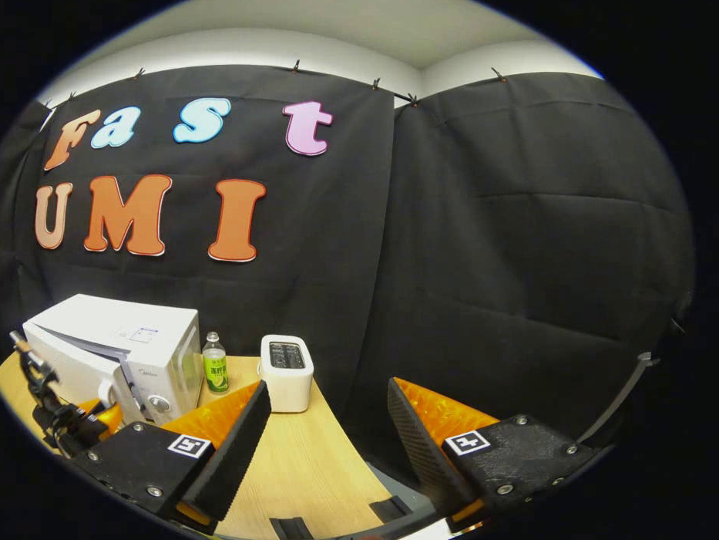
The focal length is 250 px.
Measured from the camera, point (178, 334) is forty centimetres away.
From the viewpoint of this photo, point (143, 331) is thirty-six centimetres away.
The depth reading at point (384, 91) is eighty-seven centimetres.
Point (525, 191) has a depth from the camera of fifty-seven centimetres.
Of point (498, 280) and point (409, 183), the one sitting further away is point (409, 183).
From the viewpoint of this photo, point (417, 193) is ninety centimetres away.
